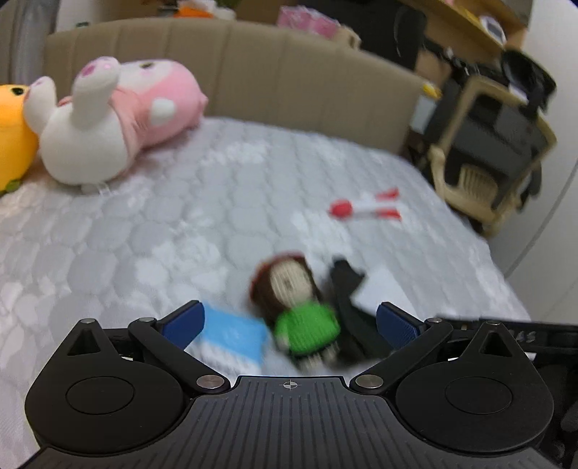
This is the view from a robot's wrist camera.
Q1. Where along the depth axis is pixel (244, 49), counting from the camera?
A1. 70 centimeters

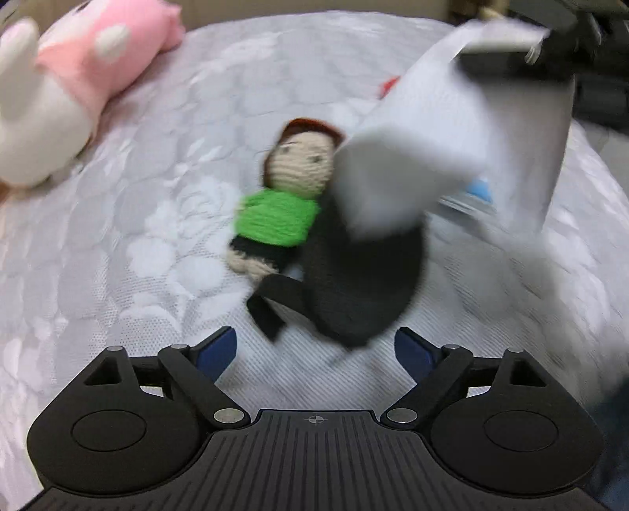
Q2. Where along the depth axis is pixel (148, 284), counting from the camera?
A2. 22 centimeters

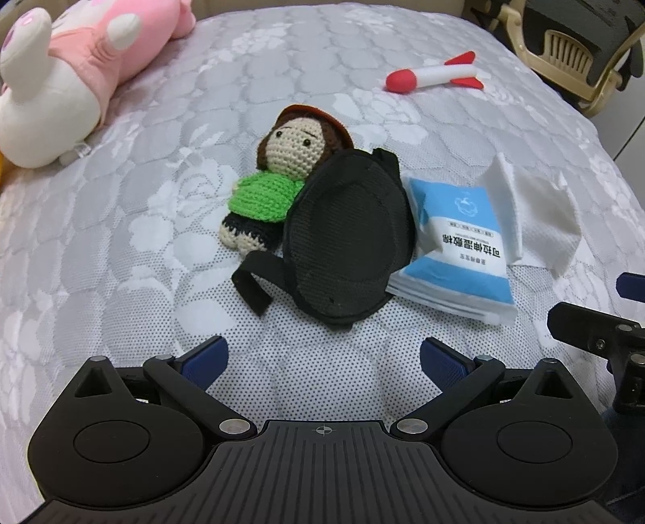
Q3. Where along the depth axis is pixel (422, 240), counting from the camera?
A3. 21 centimeters

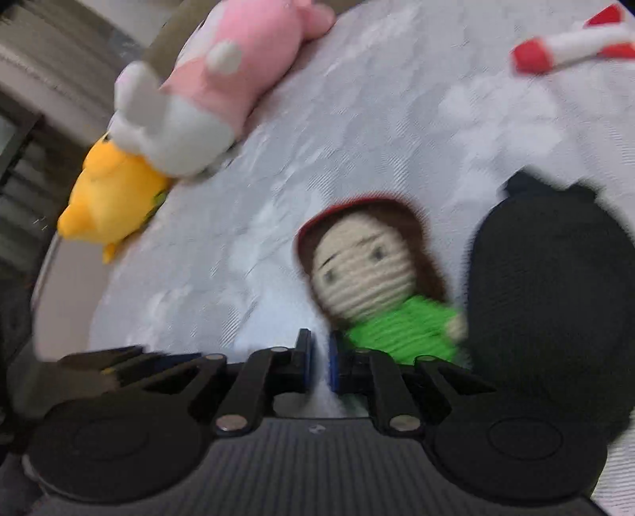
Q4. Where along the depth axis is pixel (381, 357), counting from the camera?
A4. 9 centimeters

